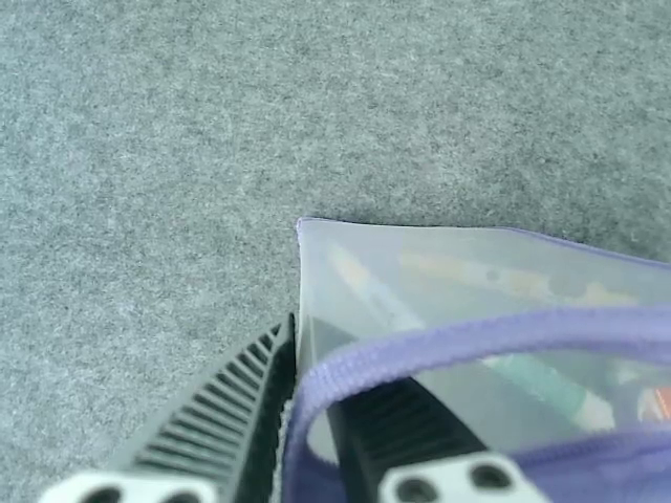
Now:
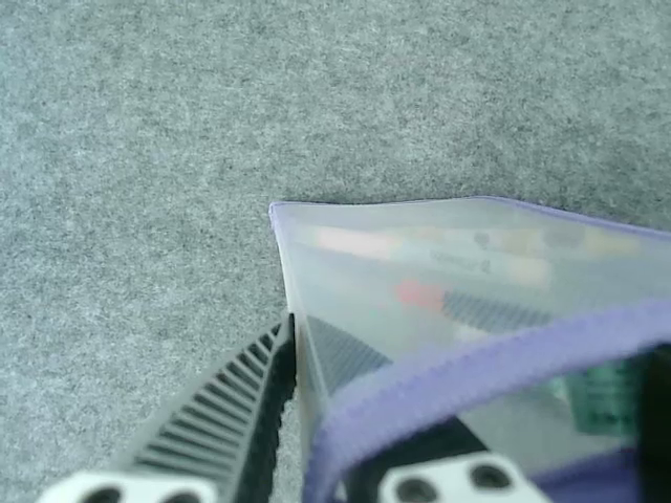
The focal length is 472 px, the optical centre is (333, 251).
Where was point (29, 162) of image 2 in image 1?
[77, 161]
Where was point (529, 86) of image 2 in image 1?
[559, 120]
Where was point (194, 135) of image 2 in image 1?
[235, 146]
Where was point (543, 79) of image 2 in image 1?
[572, 114]
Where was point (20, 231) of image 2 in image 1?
[63, 225]
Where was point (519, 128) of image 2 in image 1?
[547, 160]
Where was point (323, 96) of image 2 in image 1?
[360, 118]
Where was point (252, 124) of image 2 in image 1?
[290, 139]
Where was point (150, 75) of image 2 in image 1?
[197, 87]
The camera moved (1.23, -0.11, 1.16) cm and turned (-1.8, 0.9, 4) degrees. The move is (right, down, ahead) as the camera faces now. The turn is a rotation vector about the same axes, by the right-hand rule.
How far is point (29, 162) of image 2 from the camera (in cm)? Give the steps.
Match in image 1: (77, 161)
Lens distortion: small
Corrected for the turn = (77, 161) rotated by (1.8, -0.9, -4) degrees = (59, 163)
Disparity in x = 59 - 29 = 30 px
Pixels from centre = 59 - 333 = -274 px
Depth = (focal length * move right - pixels from centre * move ahead) / disparity = (472 * 1.23 - (-274) * 1.16) / 30 = (580.56 - (-317.84)) / 30 = 898.4 / 30 = 29.9 cm
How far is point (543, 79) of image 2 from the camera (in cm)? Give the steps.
Match in image 1: (572, 114)
Lens distortion: small
Corrected for the turn = (572, 114) rotated by (1.8, -0.9, -4) degrees = (554, 83)
Disparity in x = 554 - 543 = 11 px
Pixels from centre = 554 - 333 = 221 px
Depth = (focal length * move right - pixels from centre * move ahead) / disparity = (472 * 1.23 - 221 * 1.16) / 11 = (580.56 - 256.36) / 11 = 324.2 / 11 = 29.5 cm
